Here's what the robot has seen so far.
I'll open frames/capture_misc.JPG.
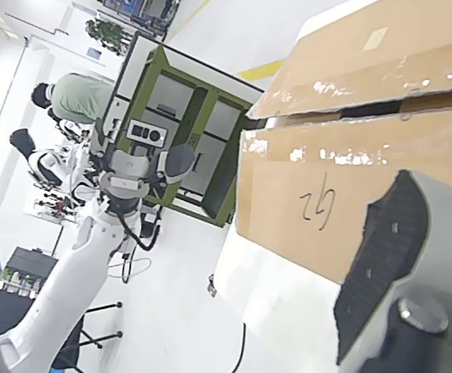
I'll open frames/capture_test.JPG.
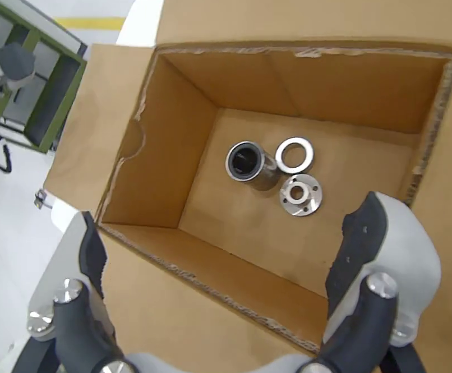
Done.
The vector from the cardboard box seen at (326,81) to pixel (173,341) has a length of 0.29 meters.
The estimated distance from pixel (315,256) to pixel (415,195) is 0.19 meters.
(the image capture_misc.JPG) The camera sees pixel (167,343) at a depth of 2.69 meters.
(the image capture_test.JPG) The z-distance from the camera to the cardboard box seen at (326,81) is 0.27 meters.
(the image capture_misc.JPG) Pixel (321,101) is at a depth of 0.35 meters.
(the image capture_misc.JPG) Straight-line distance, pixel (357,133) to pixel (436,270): 0.23 meters.
